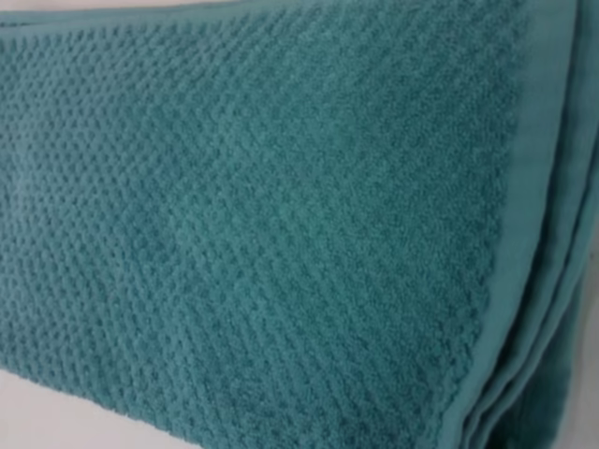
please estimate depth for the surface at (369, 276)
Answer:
~192 millimeters
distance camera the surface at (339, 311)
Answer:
~196 millimeters
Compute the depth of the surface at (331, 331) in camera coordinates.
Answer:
~196 millimeters
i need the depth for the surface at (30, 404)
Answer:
~274 millimeters
